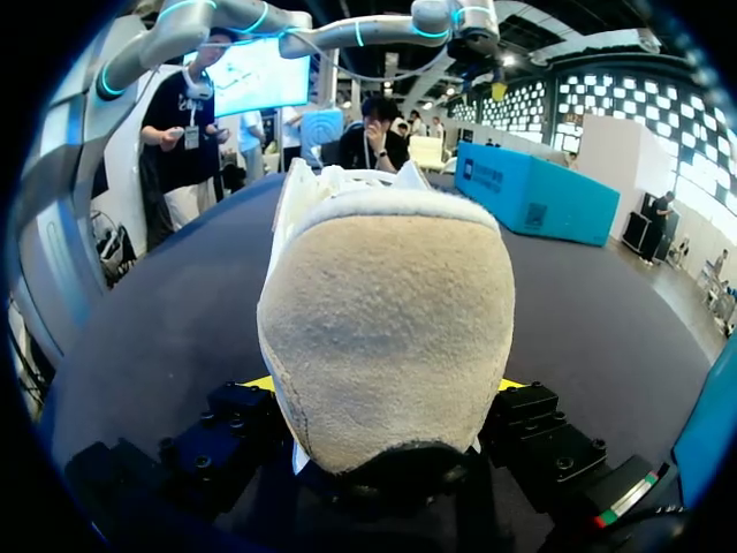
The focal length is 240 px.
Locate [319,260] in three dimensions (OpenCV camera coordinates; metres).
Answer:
(-0.014, -0.005, 0.051)

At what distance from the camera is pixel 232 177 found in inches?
107.78

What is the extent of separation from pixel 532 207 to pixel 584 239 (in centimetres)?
17.8

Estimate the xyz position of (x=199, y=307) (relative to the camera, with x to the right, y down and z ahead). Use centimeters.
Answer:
(-17.9, 2.3, 18.4)

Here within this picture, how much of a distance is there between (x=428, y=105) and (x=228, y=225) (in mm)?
7509

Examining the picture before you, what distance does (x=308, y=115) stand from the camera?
2.436 metres

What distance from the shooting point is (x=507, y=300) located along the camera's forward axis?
0.058 meters

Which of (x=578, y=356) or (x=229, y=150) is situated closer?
(x=578, y=356)

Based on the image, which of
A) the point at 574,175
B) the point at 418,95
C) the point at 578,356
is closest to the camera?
the point at 578,356

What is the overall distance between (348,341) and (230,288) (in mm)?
218

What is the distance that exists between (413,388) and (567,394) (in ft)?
0.515

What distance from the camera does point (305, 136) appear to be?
255.8 centimetres

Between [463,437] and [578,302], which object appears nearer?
[463,437]

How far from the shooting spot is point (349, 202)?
0.052 meters

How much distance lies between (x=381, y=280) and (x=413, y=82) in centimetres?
782.4

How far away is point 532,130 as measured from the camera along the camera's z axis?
4699 mm

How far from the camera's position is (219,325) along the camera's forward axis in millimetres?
169

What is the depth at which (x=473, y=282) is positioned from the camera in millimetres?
53

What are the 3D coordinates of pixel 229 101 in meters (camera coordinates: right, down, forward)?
(-1.113, -1.302, 1.097)

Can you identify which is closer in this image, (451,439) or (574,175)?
(451,439)

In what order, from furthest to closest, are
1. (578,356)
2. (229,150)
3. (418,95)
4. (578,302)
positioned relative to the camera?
(418,95) → (229,150) → (578,302) → (578,356)

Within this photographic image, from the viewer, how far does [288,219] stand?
0.100m

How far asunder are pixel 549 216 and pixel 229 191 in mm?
3611
